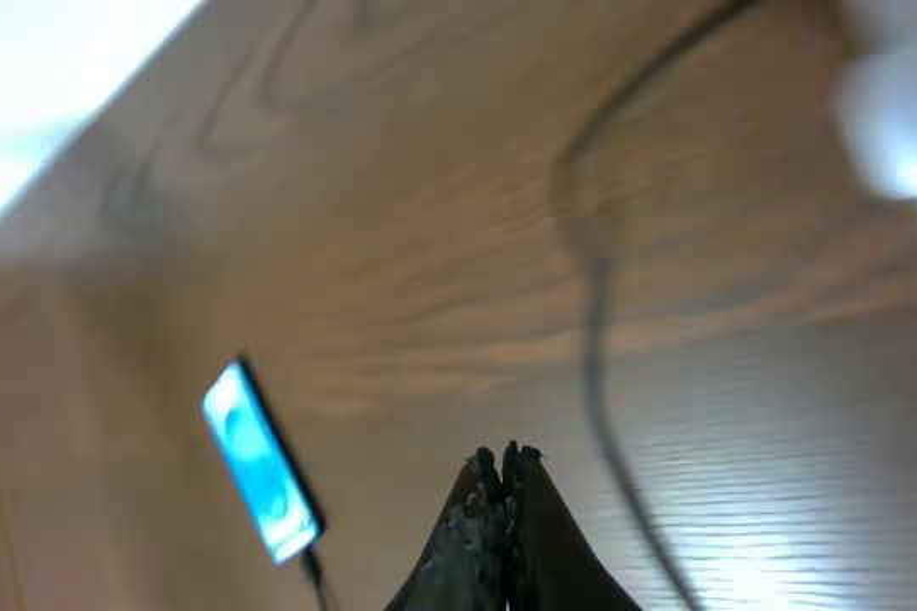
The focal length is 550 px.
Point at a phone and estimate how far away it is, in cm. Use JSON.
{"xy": [269, 477], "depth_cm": 43.9}
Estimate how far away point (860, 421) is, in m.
0.23
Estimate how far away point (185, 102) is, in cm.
46.7
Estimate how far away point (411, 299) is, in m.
0.35
